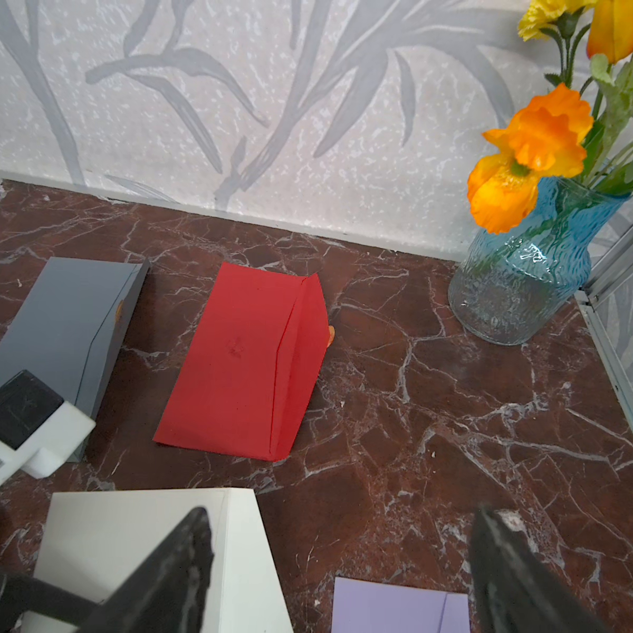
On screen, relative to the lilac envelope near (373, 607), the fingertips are higher.
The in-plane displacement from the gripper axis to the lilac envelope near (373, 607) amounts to 2.6cm right and 22.8cm down.
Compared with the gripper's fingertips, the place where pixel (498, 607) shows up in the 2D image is lower.
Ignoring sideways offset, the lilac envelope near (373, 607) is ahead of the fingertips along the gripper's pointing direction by 9.4cm.
